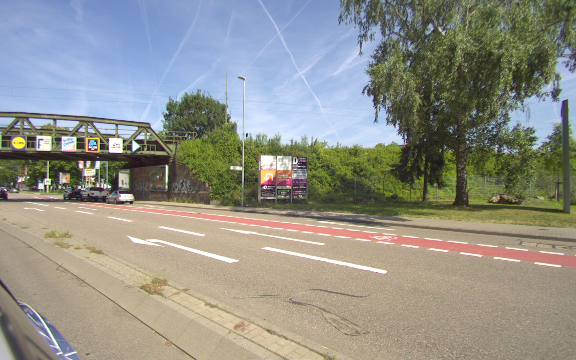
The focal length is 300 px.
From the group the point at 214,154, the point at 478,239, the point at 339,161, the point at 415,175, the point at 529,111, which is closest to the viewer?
the point at 478,239

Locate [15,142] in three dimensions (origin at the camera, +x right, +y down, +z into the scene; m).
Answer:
(-26.68, -3.53, 29.81)

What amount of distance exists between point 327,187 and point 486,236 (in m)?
19.1

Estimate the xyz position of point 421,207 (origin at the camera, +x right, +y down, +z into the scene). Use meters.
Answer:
(8.98, 1.83, 19.54)

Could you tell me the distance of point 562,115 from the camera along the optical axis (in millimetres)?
15320

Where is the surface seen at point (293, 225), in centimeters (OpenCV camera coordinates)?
(42, 192, 1283)

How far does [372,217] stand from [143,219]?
38.1 feet

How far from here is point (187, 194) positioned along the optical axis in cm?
2971

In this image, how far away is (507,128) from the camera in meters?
16.4

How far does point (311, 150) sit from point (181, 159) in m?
14.5

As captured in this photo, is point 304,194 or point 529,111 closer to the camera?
point 529,111

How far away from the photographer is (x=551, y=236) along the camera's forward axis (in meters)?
9.96

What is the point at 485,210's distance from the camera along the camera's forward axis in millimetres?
16737

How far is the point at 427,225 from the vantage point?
41.6 feet

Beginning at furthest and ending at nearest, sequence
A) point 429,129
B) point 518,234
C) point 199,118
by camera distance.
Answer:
1. point 199,118
2. point 429,129
3. point 518,234

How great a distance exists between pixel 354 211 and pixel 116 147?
86.3 ft

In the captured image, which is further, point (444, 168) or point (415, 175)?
point (415, 175)

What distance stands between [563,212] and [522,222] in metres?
4.85

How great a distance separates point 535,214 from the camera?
14.7m

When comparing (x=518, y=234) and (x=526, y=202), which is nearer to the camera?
(x=518, y=234)

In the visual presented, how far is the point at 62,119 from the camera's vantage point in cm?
3098

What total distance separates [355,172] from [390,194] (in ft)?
14.7

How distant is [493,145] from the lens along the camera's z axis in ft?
55.1
